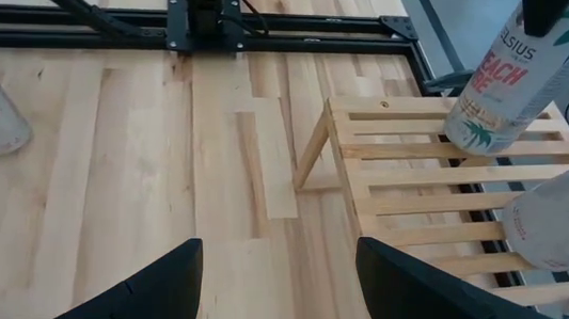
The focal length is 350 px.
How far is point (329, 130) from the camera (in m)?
0.335
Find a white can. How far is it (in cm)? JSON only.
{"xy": [530, 62], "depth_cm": 23.2}
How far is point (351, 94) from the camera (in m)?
0.571
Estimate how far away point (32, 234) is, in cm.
40.9
